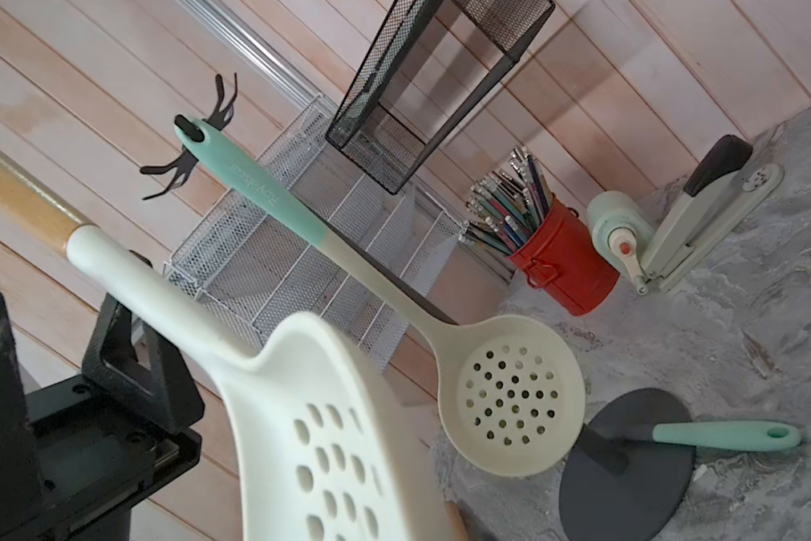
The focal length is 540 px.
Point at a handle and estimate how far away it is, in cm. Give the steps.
Location: (731, 435)
Endpoints: (653, 436), (801, 436)
Apparent size = 801 − 653 = 148 px
True size ≈ 10.5 cm
Depth = focal length × true size ÷ apparent size = 540 × 10.5 ÷ 148 = 38.3 cm
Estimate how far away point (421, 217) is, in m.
0.892
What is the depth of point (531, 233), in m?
0.641
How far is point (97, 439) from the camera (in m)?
0.231
